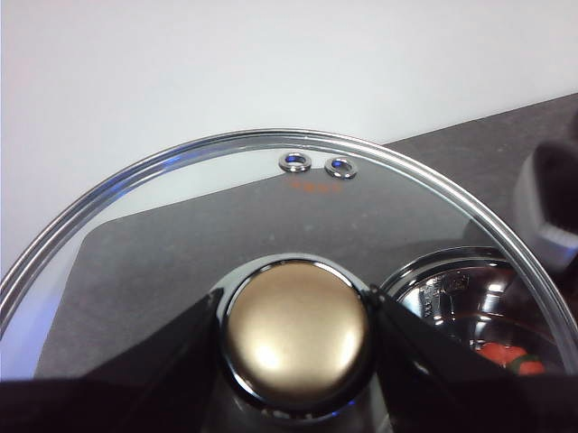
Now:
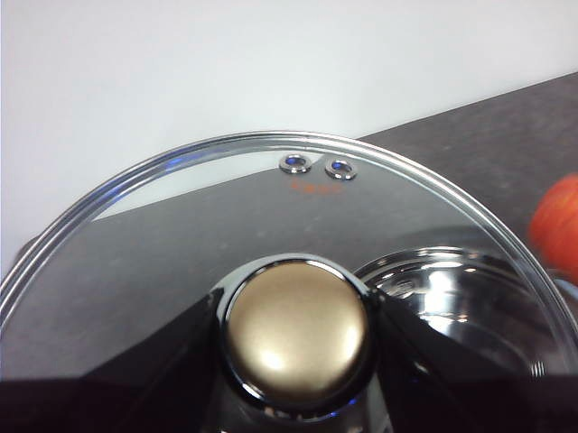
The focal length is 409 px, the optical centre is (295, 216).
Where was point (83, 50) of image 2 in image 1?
[150, 47]
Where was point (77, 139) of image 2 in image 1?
[140, 131]
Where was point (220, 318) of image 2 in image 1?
on the gripper
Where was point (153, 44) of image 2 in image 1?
[215, 42]
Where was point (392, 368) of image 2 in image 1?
on the gripper
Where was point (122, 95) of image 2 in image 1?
[183, 90]
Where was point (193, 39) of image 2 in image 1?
[252, 37]
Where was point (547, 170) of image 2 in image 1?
out of view
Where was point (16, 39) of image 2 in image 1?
[91, 35]
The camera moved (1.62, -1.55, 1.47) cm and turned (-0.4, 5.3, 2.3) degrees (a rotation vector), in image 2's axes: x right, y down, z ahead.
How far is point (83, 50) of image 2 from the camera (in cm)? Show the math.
In image 1: (150, 47)
Lens distortion: small
With the camera's turn undone = (150, 47) rotated by (0.4, -5.3, -2.3) degrees = (98, 44)
Parallax in x = 98 − 83 = 15 px
Pixels from centre = 98 − 295 = -197 px
Depth = (focal length × move right − pixels from centre × move ahead) ÷ parallax = (409 × 1.62 − (-197) × 1.47) ÷ 15 = (662.58 − (-289.59)) ÷ 15 = 952.17 ÷ 15 = 63.5 cm
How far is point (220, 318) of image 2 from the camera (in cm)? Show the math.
In image 1: it moves with the camera, so can't triangulate
Depth by eye ≈ 11.1 cm
